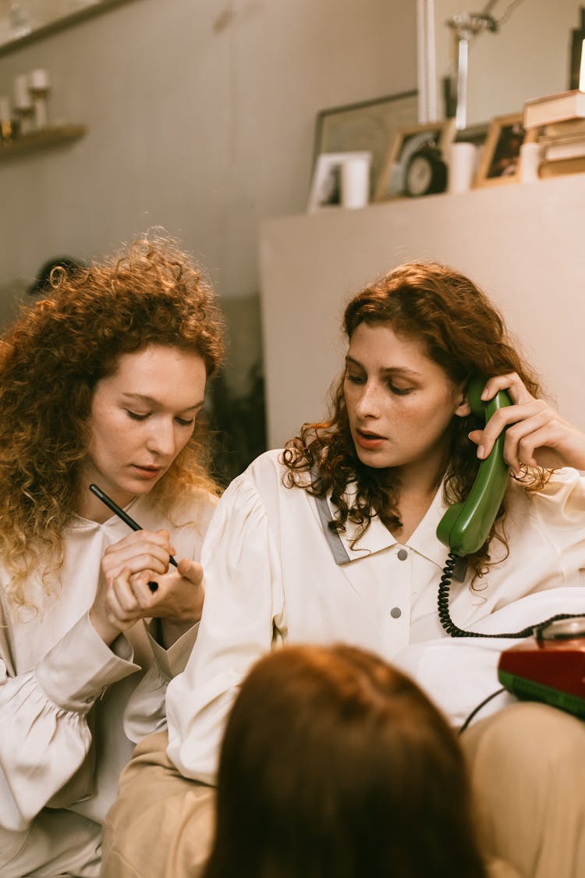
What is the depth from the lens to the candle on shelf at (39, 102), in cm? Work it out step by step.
Edge pixels: (36, 69), (45, 128)
Real size across the view ≈ 25.6 cm
Size in the image = √((45 - 36)² + (128 - 69)²) = 60 px
Focal length ≈ 920 px
Distance = focal length × real size / size in the image = 920 × 25.6 / 60 = 392.5 cm
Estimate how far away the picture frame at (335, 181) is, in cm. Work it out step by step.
Edge pixels: (311, 181), (370, 181)
Real size across the view ≈ 17.8 cm
Size in the image = 370 - 311 = 59 px
Distance = focal length × real size / size in the image = 920 × 17.8 / 59 = 277.6 cm
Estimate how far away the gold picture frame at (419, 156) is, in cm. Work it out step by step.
Edge pixels: (418, 124), (418, 197)
Real size across the view ≈ 20.4 cm
Size in the image = 197 - 124 = 73 px
Distance = focal length × real size / size in the image = 920 × 20.4 / 73 = 257.1 cm
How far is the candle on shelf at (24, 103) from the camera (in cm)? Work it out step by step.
Edge pixels: (23, 74), (24, 131)
Real size across the view ≈ 24.9 cm
Size in the image = √((24 - 23)² + (131 - 74)²) = 57 px
Distance = focal length × real size / size in the image = 920 × 24.9 / 57 = 401.9 cm
